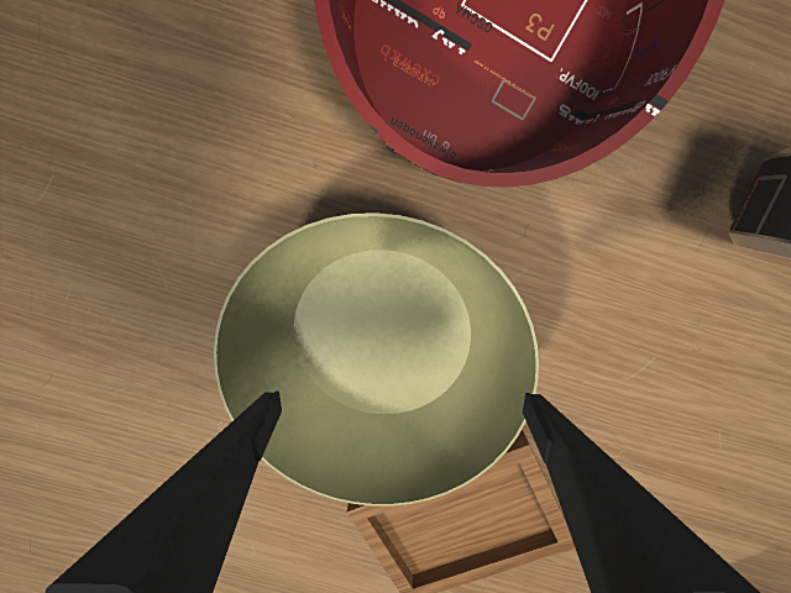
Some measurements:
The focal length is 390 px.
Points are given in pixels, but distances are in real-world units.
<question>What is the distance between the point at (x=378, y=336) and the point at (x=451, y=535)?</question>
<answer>12.1 centimeters</answer>
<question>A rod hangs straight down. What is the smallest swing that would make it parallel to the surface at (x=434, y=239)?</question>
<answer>27 deg</answer>
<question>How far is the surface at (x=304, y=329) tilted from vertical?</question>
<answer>90 deg</answer>
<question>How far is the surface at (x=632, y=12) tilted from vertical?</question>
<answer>5 deg</answer>
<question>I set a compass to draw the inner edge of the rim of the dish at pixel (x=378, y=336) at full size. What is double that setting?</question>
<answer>11.9 centimeters</answer>
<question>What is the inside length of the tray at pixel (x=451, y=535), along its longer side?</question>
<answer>8.3 centimeters</answer>
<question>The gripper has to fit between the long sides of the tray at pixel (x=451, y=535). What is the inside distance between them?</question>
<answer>5.4 centimeters</answer>
